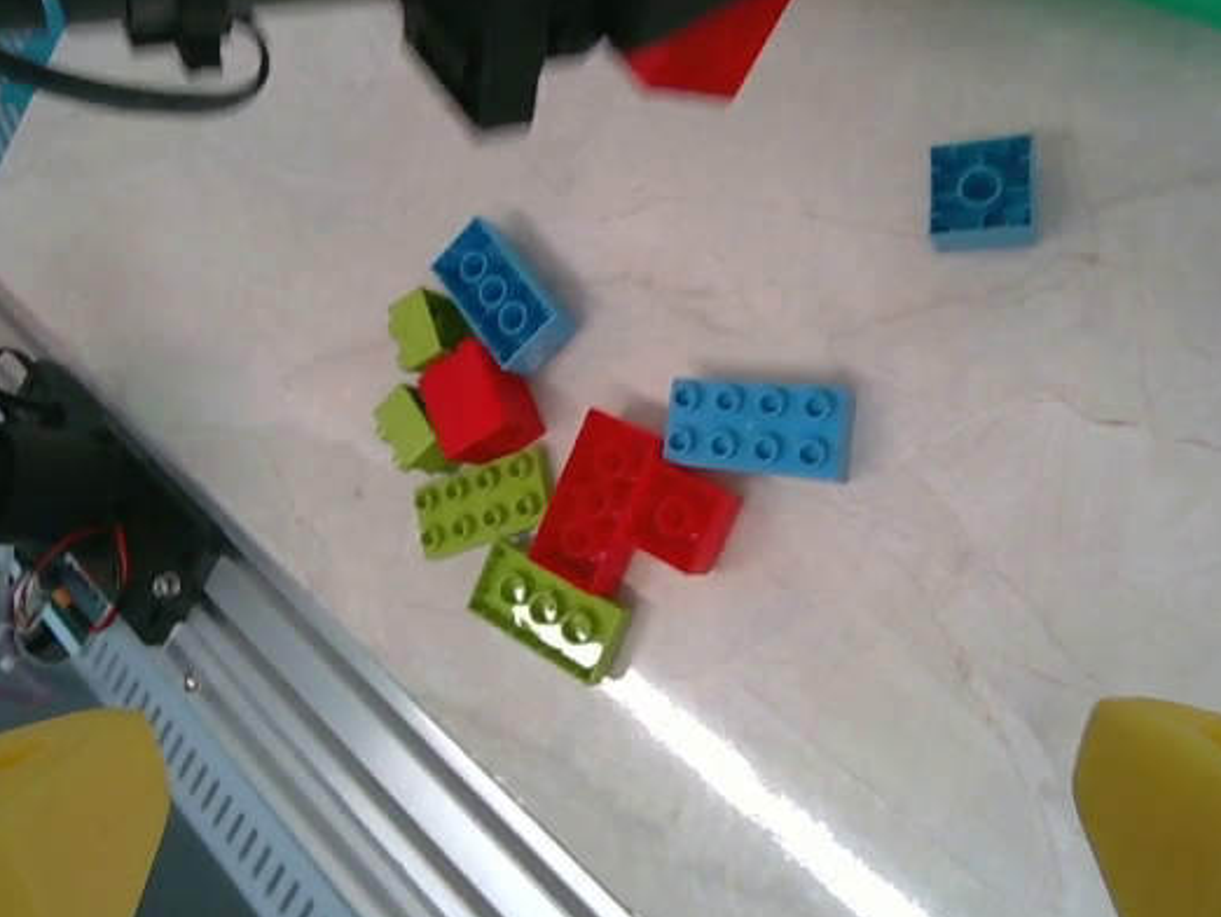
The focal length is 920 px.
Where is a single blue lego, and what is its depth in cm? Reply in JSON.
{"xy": [985, 190], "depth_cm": 29.7}
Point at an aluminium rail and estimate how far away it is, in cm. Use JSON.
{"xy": [333, 684], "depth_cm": 41.4}
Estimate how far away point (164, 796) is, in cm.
9.5
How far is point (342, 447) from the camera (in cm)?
43.3
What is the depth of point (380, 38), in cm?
46.5
